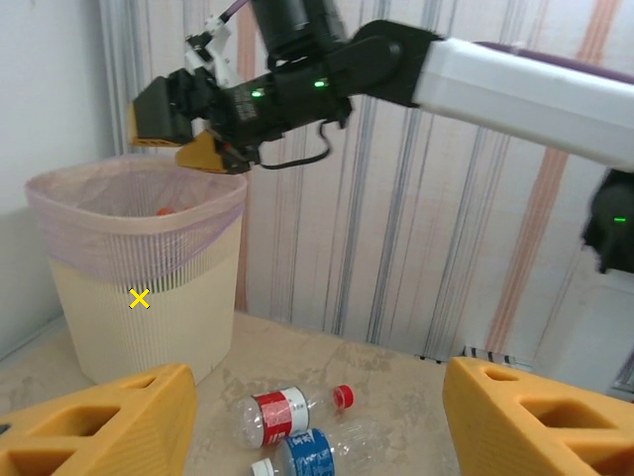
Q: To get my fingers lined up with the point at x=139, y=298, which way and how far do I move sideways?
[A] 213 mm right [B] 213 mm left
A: B
